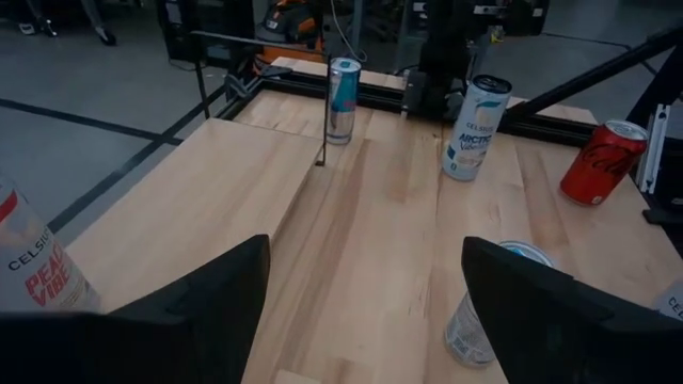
**Robot, is the Peach Vibe can near (32, 268) under 20 cm from your finger tips?
a) Yes
b) No**
b)

